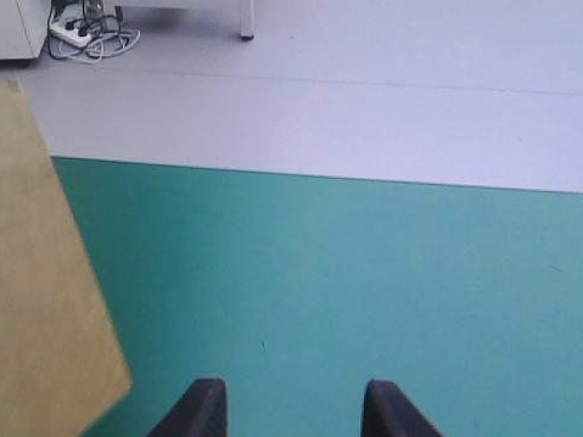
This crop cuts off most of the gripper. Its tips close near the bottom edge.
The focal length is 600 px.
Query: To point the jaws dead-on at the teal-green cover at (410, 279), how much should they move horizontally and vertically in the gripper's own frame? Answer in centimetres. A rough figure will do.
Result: right: 10 centimetres / down: 12 centimetres
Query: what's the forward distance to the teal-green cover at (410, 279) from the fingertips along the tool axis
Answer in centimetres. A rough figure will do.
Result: about 37 centimetres
